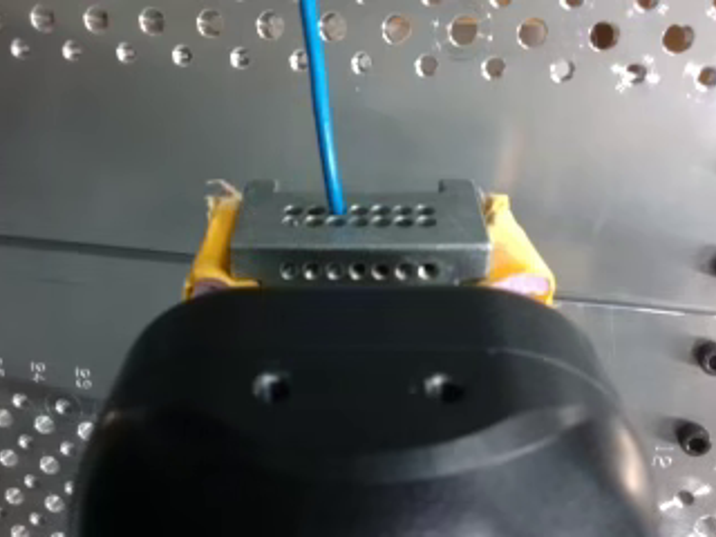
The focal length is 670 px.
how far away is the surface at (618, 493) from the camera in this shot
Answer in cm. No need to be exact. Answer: 7 centimeters.
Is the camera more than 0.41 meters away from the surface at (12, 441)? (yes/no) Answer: No.
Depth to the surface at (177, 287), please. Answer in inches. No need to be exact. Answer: Approximately 10 inches.
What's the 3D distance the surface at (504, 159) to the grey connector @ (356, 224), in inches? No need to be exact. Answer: Roughly 4 inches in a straight line.
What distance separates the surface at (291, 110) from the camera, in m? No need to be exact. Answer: The camera is 0.22 meters from the surface at (291, 110).
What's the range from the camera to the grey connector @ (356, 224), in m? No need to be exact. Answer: Its depth is about 0.12 meters.
